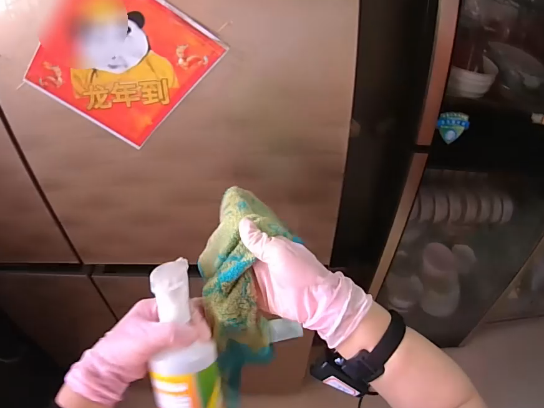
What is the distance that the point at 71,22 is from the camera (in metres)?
0.39

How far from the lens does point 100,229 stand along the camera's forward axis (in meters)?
0.67

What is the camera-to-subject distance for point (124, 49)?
16.91 inches

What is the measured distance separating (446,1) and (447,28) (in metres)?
0.05

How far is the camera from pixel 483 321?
142.4 cm

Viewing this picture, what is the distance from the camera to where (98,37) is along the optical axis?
412 millimetres

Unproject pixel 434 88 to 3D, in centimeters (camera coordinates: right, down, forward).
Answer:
(30.6, -21.9, 65.1)

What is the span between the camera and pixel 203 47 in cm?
43.9

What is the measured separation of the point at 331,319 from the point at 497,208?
3.073 feet

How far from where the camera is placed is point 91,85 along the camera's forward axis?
46.3cm

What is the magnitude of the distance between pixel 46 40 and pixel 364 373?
0.55 meters

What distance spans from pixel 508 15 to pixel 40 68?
132.0cm

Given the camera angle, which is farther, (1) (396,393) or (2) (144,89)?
(2) (144,89)

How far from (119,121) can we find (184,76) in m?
0.12

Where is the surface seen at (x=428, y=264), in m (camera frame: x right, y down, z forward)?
(0.546, 0.192, 1.249)

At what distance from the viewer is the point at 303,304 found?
35.9 centimetres

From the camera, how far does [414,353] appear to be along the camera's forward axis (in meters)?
0.34

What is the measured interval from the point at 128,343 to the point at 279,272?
0.529 feet

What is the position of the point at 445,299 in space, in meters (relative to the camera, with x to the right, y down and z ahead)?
(0.679, 0.339, 1.344)
